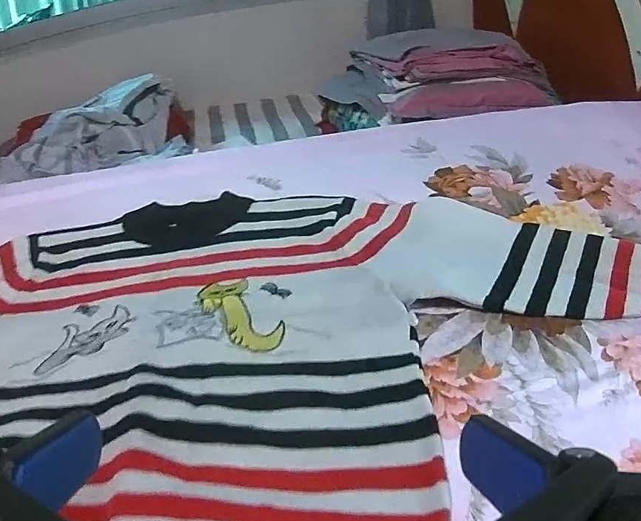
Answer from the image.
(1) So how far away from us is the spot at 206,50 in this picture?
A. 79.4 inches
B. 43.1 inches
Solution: A
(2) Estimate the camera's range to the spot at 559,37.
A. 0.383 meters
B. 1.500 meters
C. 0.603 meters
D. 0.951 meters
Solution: B
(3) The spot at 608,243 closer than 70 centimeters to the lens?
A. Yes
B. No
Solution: A
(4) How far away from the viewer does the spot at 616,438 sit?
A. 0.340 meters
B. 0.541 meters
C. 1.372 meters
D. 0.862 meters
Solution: A
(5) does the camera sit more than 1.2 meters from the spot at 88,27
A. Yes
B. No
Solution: A
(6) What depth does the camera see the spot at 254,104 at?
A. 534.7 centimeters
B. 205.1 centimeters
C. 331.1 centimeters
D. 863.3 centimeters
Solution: B
